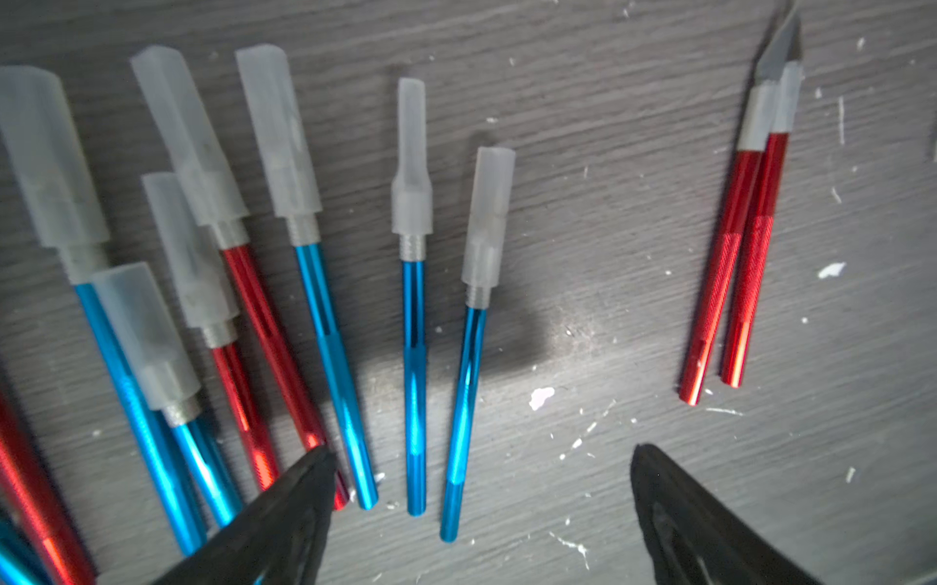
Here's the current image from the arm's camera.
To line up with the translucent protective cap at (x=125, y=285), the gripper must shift left.
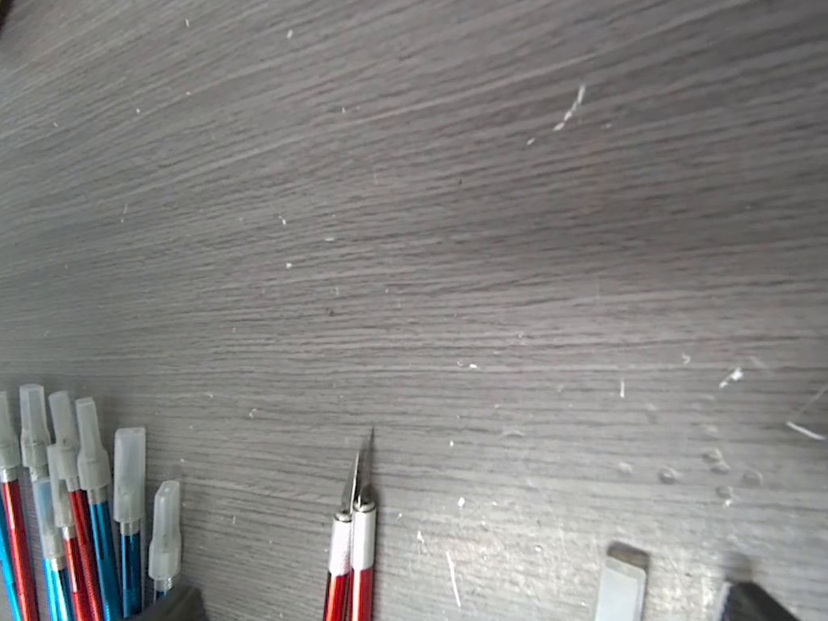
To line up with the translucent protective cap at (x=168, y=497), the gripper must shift left.
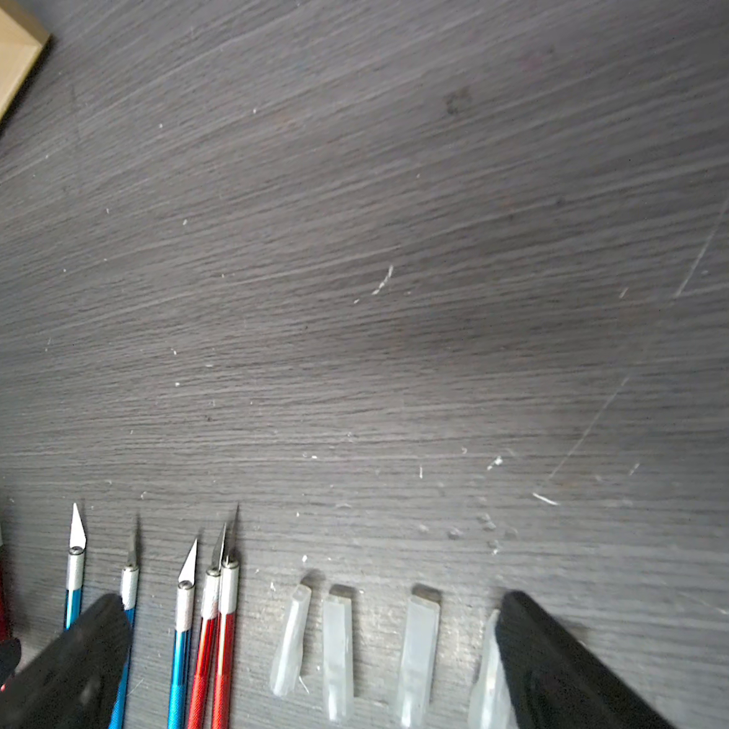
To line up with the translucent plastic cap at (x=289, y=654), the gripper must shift left.
